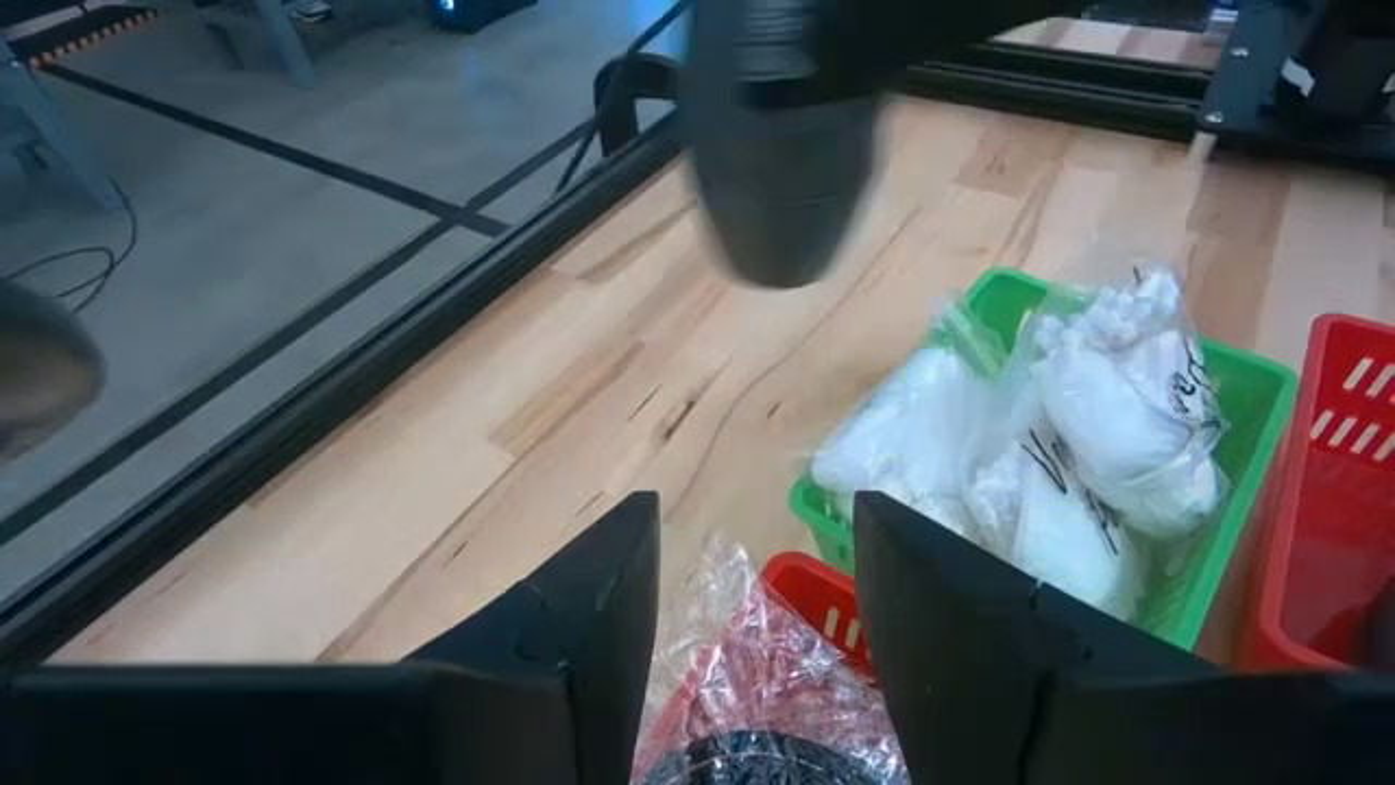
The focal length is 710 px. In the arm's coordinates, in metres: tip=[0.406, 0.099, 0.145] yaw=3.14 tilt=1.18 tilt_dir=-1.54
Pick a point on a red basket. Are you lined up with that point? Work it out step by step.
Red basket: pixel (1324, 568)
Spot straight below the gripper: (778, 719)
Gap right in the picture ≈ 0.200 m
Gap up in the picture ≈ 0.075 m
Picture right, in the arm's axes = (cos(yaw), sin(yaw)) = (cos(3.14), sin(3.14)) = (-1.000, 0.002)
Picture up, in the arm's axes = (-sin(yaw), cos(yaw)) = (-0.002, -1.000)
Move = gap right × picture right + gap up × picture up = 0.200 × (-1.000, 0.002) + 0.075 × (-0.002, -1.000) = (-0.200, -0.075) m
New position = tip + move = (0.406, 0.099) + (-0.200, -0.075) = (0.206, 0.024) m
Length of the move = √((-0.200)² + (-0.075)²) = 0.214 m
Lined up (within 0.02 m)? 0.214 ≥ 0.02, so no
